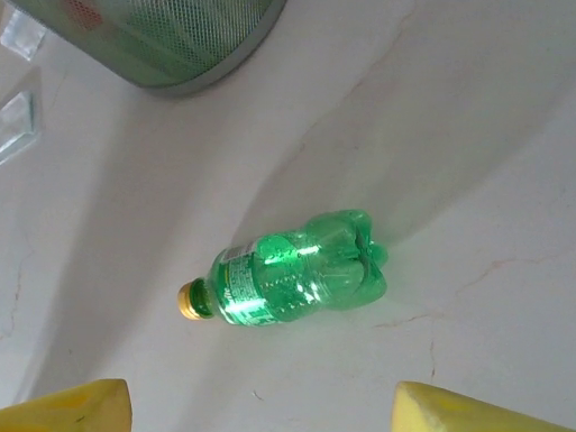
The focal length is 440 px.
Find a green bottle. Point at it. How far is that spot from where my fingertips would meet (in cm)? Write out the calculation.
Where the fingertips would meet: at (261, 402), depth ≈ 9.4 cm
Green bottle: at (298, 276), depth ≈ 26.8 cm
Ahead = object depth - fingertip depth = 26.8 - 9.4 = 17.4 cm
Right of the fingertips ≈ 2.5 cm
Down from the fingertips ≈ -1.4 cm
Total distance = √(ahead² + right² + down²) = √(17.4² + 2.5² + (-1.4)²) = 17.6 cm
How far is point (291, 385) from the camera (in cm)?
31.6
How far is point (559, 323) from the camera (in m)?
0.242
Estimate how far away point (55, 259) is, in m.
0.489
